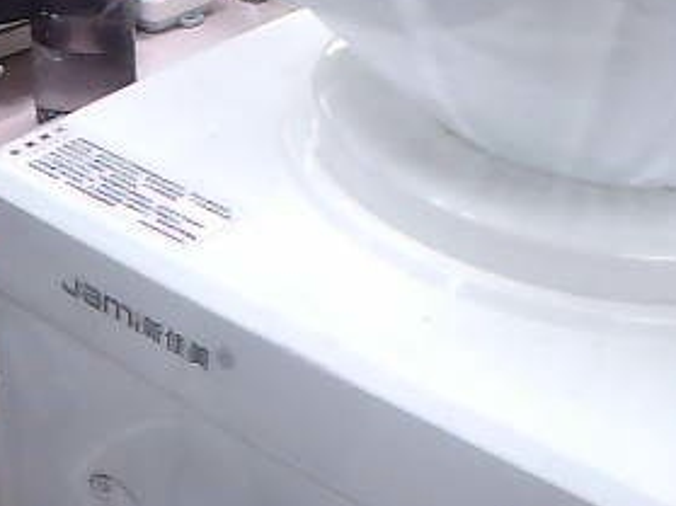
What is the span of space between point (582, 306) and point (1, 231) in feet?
0.61

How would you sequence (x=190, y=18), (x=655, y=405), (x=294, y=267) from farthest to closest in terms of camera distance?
1. (x=190, y=18)
2. (x=294, y=267)
3. (x=655, y=405)

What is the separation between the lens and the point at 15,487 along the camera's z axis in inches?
16.48

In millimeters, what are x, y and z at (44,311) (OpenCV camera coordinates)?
(-95, 19, 360)

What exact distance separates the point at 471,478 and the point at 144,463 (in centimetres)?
12.8

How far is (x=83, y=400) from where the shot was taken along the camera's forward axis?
1.204ft

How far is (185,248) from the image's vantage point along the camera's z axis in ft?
1.07

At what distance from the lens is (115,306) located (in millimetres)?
338

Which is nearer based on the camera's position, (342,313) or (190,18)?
(342,313)

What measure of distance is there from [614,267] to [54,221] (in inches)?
6.65

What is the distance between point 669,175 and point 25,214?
195 mm

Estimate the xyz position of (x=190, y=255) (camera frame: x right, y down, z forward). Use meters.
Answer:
(-0.043, 0.001, 0.325)

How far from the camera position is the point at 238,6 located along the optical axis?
1024 millimetres

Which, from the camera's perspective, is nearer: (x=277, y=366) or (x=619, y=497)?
(x=619, y=497)

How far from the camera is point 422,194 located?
0.33 meters

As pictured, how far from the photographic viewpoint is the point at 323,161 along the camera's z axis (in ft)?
1.20

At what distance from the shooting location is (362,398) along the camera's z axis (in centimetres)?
29.2

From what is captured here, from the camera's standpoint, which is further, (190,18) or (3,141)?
(190,18)

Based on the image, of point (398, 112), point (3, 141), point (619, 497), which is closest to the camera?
point (619, 497)

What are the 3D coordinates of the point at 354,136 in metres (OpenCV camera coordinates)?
(0.006, -0.038, 0.361)

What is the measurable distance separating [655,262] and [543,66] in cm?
7.4

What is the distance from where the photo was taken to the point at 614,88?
0.28 metres
